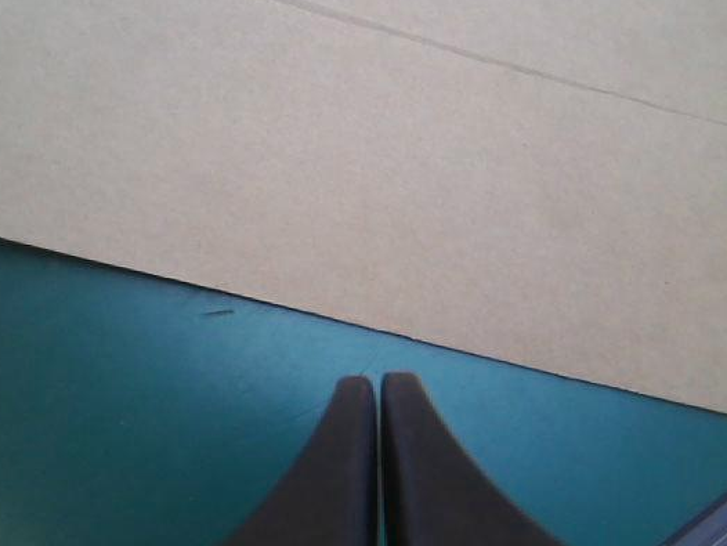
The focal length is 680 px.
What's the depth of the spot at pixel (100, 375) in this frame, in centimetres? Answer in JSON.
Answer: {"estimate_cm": 19.7}
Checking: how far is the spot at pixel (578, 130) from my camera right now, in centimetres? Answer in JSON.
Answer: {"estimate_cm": 23.4}
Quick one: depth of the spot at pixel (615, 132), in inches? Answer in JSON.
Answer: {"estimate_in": 9.3}
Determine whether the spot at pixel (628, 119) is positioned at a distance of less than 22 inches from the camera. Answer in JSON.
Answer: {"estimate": true}
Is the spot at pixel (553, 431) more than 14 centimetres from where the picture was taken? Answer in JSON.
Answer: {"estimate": true}
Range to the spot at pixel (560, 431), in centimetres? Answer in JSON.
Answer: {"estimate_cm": 21.3}
